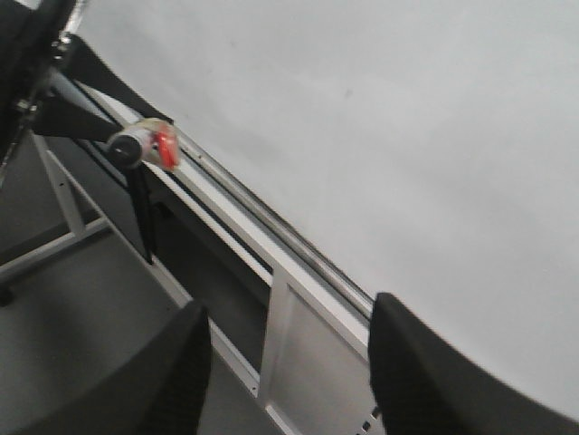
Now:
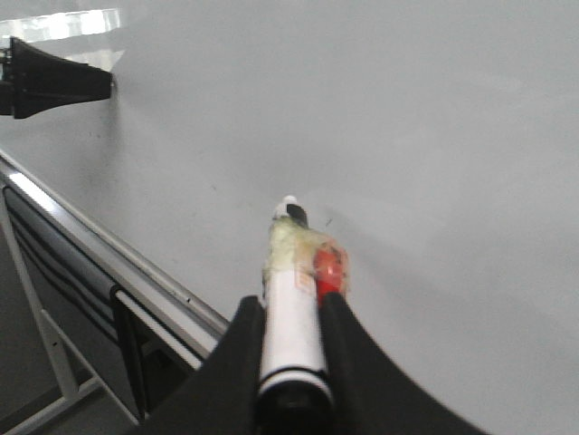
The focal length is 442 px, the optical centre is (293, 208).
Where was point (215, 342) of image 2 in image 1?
[223, 197]
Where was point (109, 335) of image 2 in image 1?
[117, 181]
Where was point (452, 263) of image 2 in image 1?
[464, 146]
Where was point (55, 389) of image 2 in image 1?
[63, 225]
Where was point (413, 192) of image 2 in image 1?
[442, 72]
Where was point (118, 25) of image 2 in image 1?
out of view
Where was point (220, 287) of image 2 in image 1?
[232, 147]
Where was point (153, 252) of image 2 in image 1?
[166, 105]
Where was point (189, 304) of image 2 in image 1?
[200, 160]
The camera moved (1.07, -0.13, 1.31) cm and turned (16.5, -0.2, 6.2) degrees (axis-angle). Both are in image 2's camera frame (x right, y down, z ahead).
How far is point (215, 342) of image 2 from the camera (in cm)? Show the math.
In image 1: (223, 197)
Lens distortion: small
With the camera's turn undone = (223, 197) rotated by (-16.5, 0.2, -6.2) degrees = (228, 335)
Parallax in x = 228 − 215 = 13 px
Pixels from centre = 228 − 293 = -65 px
Depth = (focal length × move right − pixels from centre × move ahead) / parallax = (442 × 1.07 − (-65) × 1.31) / 13 = (472.94 − (-85.15)) / 13 = 558.09 / 13 = 42.9 cm
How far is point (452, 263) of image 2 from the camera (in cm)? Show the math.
In image 1: (464, 146)
Lens distortion: small
With the camera's turn undone = (464, 146) rotated by (-16.5, 0.2, -6.2) degrees = (464, 256)
Parallax in x = 464 − 452 = 12 px
Pixels from centre = 464 − 293 = 171 px
Depth = (focal length × move right − pixels from centre × move ahead) / parallax = (442 × 1.07 − 171 × 1.31) / 12 = (472.94 − 224.01) / 12 = 248.93 / 12 = 20.7 cm
